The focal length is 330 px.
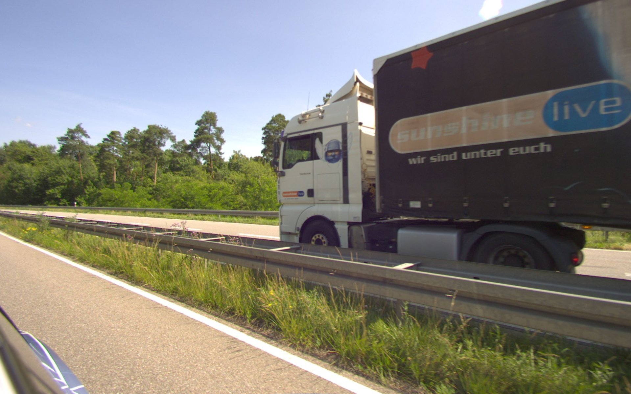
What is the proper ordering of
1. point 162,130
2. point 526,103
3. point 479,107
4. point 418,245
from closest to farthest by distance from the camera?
1. point 526,103
2. point 479,107
3. point 418,245
4. point 162,130

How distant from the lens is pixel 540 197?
14.4ft

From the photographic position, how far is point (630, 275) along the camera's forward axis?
13.3 feet

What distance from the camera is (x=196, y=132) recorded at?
55.9 m

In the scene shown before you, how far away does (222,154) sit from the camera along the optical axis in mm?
57408

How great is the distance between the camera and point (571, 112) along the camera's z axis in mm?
4138

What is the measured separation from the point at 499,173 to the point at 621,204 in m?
1.35

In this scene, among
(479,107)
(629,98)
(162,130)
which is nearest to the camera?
(629,98)

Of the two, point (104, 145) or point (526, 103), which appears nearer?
point (526, 103)

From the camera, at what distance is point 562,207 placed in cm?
425

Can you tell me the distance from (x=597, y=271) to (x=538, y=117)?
2.02 m

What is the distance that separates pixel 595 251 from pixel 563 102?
6.07 feet

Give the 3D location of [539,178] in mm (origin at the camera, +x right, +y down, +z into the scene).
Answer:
(3077, -230, 4403)

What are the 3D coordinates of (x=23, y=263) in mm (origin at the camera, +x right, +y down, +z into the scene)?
(-7108, 1628, 8121)

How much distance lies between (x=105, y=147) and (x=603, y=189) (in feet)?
290

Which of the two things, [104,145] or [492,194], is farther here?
[104,145]

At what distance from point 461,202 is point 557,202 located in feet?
4.51

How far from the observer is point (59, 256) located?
9.10 meters

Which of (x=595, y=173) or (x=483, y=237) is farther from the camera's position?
(x=483, y=237)

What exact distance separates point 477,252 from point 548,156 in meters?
1.67

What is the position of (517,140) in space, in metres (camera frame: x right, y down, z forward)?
(2.85, -0.74, 4.51)

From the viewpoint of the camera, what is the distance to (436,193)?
17.6 ft

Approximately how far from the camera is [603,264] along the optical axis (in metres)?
4.05
